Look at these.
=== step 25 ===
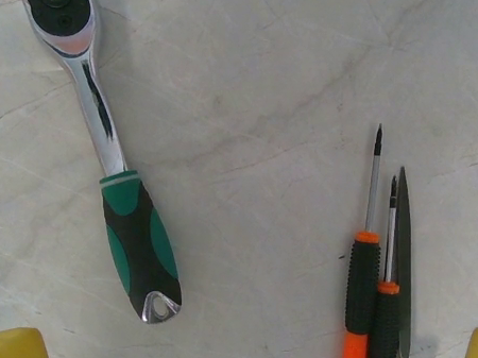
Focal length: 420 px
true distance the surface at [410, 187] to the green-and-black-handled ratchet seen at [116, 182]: 5.3 in
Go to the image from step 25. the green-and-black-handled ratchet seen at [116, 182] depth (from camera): 6.9 in
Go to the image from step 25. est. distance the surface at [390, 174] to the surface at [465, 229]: 1.9 in
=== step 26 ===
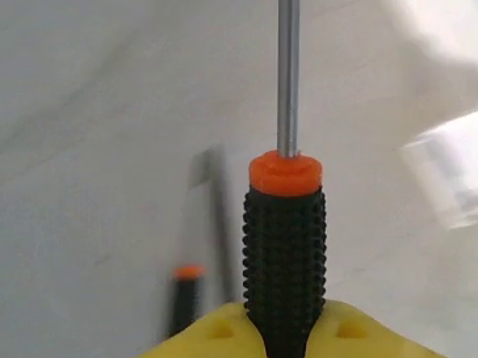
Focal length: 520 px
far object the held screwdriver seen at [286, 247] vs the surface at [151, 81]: The surface at [151, 81]
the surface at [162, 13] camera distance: 8.9 in
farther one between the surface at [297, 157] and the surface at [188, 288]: The surface at [188, 288]
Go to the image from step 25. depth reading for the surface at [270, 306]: 7.7 in
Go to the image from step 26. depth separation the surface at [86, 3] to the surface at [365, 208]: 1.4 in
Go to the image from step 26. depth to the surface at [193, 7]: 9.0 in
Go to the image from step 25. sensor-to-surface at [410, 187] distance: 7.7 in
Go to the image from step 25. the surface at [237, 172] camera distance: 7.5 in
